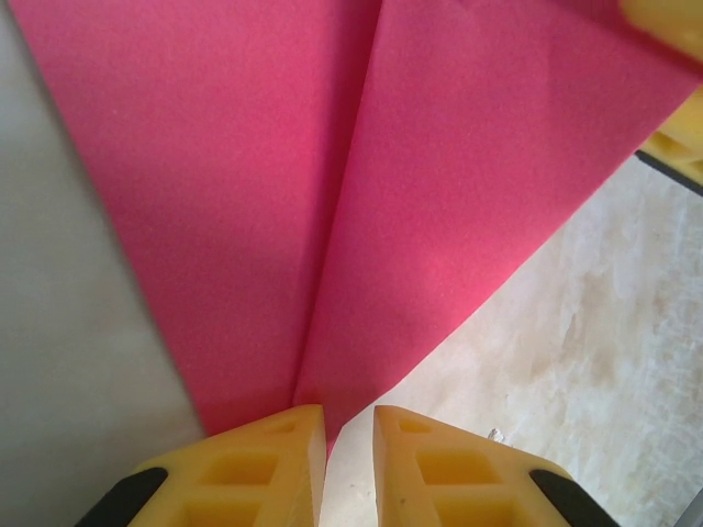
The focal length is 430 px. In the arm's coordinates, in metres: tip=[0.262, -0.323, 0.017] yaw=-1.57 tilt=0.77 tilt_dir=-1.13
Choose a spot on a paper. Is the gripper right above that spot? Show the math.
Paper: at (363, 198)
Where the gripper would land: (348, 424)
Gap right in the picture ~ -0.002 m
Gap up in the picture ~ 0.048 m
Picture right, in the arm's axes = (cos(yaw), sin(yaw)) = (cos(-1.57), sin(-1.57)) = (0.001, -1.000)
Picture up, in the arm's axes = (-sin(yaw), cos(yaw)) = (1.000, 0.001)
Move = gap right * picture right + gap up * picture up = -0.002 * (0.001, -1.000) + 0.048 * (1.000, 0.001) = (0.048, 0.002) m
Goal = tip + move = (0.262, -0.323) + (0.048, 0.002) = (0.310, -0.321) m
Length of the move = sqrt(0.048**2 + 0.002**2) = 0.048 m
Lined up (within 0.02 m)? 0.048 >= 0.02, so no
